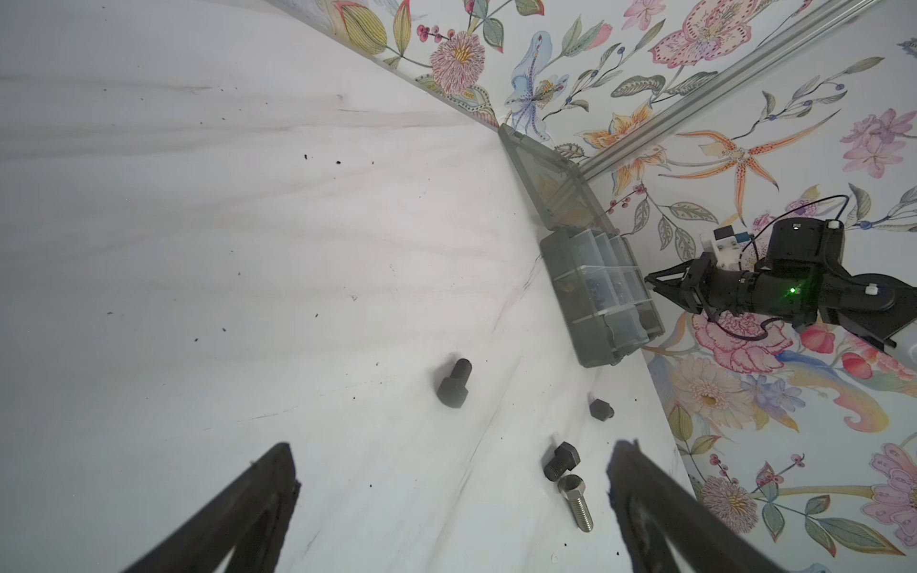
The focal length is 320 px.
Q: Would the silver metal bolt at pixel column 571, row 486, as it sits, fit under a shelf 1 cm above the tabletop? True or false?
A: false
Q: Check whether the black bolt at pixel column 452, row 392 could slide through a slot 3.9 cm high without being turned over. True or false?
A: true
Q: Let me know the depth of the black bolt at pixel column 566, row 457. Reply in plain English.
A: Looks like 34.1 cm.
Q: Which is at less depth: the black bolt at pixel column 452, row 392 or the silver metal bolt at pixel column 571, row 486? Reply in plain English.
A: The black bolt.
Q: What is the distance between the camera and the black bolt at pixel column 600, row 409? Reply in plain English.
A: 43.5 cm.
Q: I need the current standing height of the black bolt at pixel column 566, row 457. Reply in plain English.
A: It stands 2.2 cm high.
